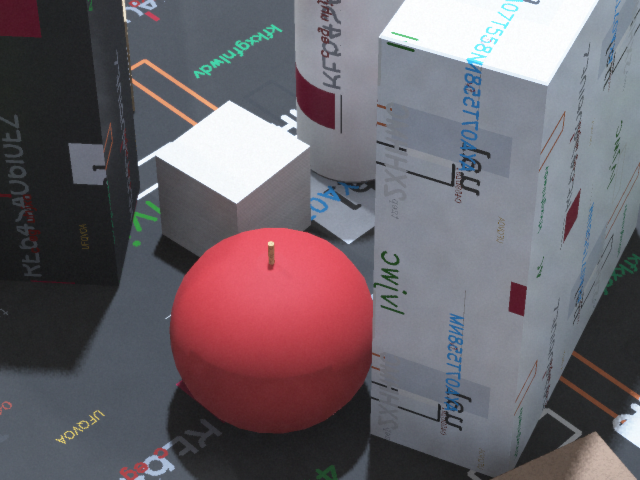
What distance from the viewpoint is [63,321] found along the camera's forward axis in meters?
0.828

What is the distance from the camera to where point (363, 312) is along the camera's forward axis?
75.1cm

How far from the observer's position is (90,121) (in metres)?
0.775

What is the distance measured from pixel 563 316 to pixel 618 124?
0.265ft

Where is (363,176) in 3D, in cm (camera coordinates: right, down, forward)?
(2.0, -3.0, 88.2)

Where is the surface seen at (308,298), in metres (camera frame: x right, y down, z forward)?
(-0.004, 0.023, 0.735)

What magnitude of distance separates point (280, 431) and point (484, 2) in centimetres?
20.6

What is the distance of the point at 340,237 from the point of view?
0.865 m

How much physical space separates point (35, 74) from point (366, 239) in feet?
0.600

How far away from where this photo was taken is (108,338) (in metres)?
0.821

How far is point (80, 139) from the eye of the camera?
78.2cm

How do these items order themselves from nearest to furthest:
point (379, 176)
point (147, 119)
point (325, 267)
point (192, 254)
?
point (379, 176) < point (325, 267) < point (192, 254) < point (147, 119)

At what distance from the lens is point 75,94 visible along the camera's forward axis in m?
0.765

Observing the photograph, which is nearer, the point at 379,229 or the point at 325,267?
the point at 379,229

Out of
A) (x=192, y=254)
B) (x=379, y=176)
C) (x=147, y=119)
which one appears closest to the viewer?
(x=379, y=176)

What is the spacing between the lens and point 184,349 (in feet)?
2.456

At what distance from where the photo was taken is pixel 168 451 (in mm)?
776

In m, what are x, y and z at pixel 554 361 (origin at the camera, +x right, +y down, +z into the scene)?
(0.096, 0.050, 0.779)

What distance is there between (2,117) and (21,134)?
0.011 meters

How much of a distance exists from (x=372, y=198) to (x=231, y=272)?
156 mm

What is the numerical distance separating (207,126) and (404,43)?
22.8cm

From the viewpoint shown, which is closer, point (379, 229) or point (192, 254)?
point (379, 229)
